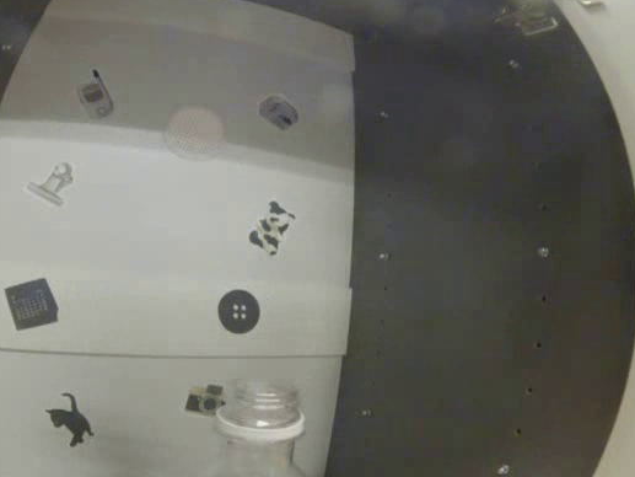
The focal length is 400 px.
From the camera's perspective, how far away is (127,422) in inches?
10.57

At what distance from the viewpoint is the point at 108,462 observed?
0.252 meters

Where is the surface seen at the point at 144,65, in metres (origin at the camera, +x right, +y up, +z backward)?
(-0.158, 0.202, -0.329)

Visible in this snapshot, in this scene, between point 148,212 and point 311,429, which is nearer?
point 148,212

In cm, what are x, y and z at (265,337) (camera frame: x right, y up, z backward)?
(-4.6, -10.2, -34.5)

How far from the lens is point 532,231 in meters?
0.235

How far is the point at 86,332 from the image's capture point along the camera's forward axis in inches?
10.41

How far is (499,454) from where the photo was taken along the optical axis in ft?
0.692

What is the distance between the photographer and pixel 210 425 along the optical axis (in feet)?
0.999

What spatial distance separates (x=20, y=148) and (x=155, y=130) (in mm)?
124

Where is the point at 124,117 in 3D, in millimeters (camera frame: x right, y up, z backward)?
(-167, 132, -312)

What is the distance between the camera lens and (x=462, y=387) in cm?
25.9

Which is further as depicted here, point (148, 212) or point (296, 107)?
point (296, 107)

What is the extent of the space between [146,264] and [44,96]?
20.8 centimetres

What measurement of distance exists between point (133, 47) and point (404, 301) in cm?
38.2

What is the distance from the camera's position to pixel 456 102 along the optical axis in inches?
12.05

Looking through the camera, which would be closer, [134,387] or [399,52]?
[134,387]

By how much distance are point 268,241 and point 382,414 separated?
211mm

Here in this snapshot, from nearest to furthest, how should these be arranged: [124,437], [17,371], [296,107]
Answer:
[17,371]
[124,437]
[296,107]

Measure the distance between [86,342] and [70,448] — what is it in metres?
0.112

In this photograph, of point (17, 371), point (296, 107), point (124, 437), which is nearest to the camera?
point (17, 371)

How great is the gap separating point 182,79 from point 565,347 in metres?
0.403

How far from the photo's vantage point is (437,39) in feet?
1.064
